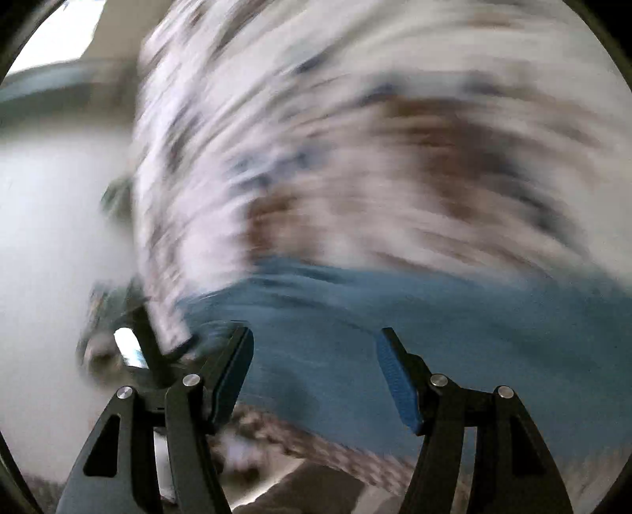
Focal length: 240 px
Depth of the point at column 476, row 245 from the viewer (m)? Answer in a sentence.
Judging by eye, the point at column 476, row 245 is 0.100m from the camera.
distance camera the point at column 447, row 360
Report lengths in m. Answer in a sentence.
The camera is separated from the point at column 447, row 360 by 0.120m.
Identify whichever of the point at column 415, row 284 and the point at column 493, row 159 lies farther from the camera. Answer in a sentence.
Between the point at column 493, row 159 and the point at column 415, row 284, the one that lies farther from the camera is the point at column 415, row 284.
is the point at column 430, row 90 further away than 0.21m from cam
no
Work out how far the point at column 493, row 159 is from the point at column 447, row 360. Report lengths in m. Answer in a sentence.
The vector from the point at column 493, row 159 to the point at column 447, row 360 has a length of 0.112m.
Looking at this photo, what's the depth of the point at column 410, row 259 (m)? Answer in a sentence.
Judging by eye, the point at column 410, row 259 is 0.126m from the camera.
